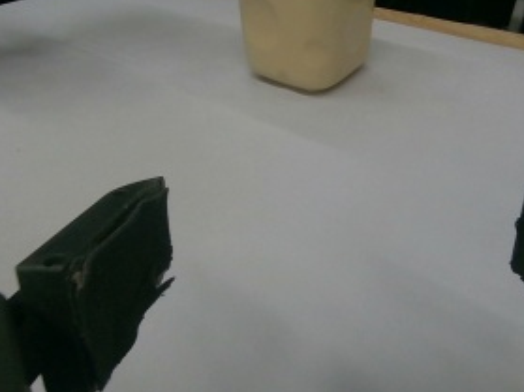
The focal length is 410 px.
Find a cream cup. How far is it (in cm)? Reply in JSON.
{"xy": [307, 14], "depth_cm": 26.6}
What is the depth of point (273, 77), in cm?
31.7
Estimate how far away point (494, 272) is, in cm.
18.1
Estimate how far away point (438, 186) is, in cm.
22.7
